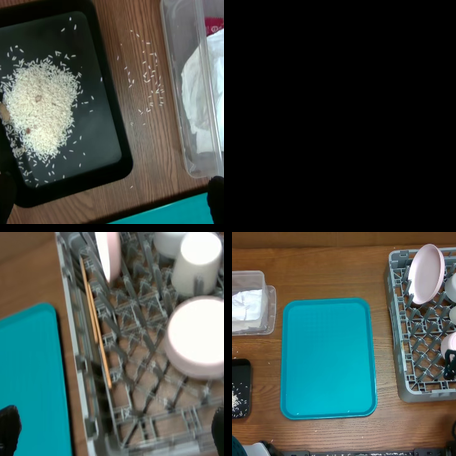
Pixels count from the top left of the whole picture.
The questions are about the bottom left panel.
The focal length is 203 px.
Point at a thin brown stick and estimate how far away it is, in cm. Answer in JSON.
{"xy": [96, 324], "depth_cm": 41.2}
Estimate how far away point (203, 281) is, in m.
0.301
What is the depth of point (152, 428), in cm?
32.5
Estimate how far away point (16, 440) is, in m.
0.094
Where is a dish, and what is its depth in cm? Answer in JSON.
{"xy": [206, 334], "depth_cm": 26.7}
